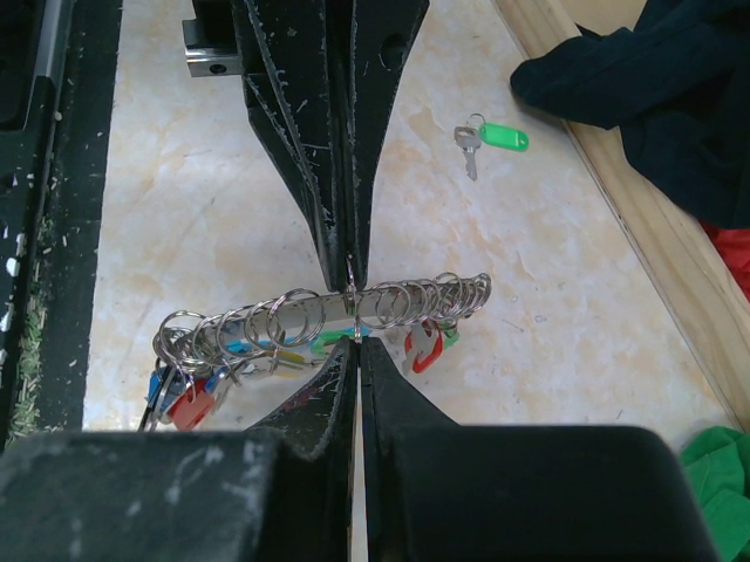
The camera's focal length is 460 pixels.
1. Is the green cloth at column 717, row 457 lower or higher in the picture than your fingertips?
lower
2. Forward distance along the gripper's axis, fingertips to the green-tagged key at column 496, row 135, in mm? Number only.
284
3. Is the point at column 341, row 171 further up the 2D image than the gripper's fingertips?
yes
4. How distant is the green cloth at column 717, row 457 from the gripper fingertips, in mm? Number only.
299
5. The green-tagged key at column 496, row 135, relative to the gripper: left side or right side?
right
